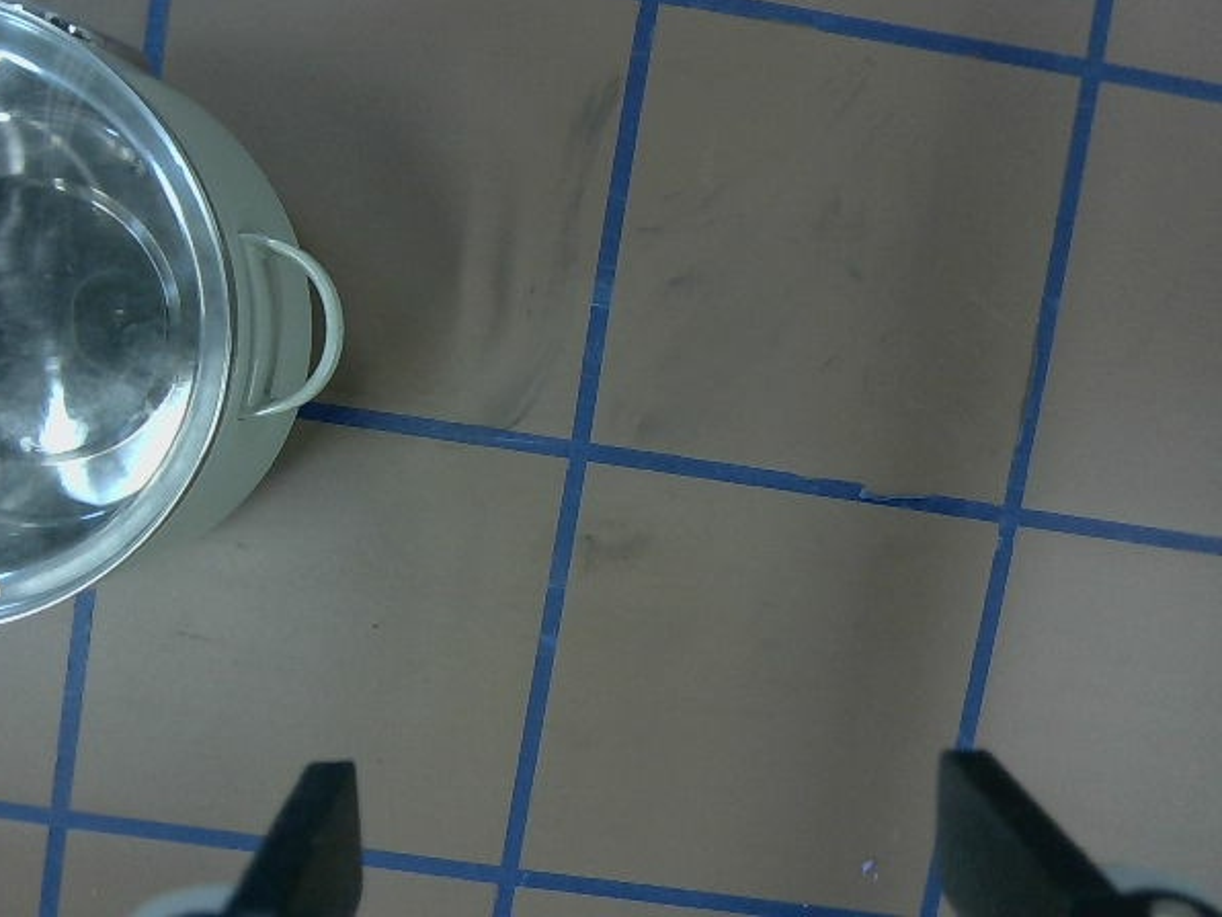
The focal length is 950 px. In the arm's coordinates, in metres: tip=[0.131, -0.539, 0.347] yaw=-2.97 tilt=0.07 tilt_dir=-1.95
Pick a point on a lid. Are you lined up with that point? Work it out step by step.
Lid: pixel (70, 341)
Going straight down, the gripper lands at: (572, 513)
Offset right in the image: about -0.205 m
Offset up in the image: about 0.088 m
Image right, in the arm's axes = (cos(yaw), sin(yaw)) = (cos(-2.97), sin(-2.97)) = (-0.985, -0.171)
Image up, in the arm's axes = (-sin(yaw), cos(yaw)) = (0.171, -0.985)
Move = offset right * image right + offset up * image up = -0.205 * (-0.985, -0.171) + 0.088 * (0.171, -0.985) = (0.217, -0.052) m
Goal = tip + move = (0.131, -0.539) + (0.217, -0.052) = (0.348, -0.591) m
Distance to move = sqrt(0.217^2 + (-0.052)^2) = 0.223 m
Lined up (within 0.02 m)? 0.223 >= 0.02, so no
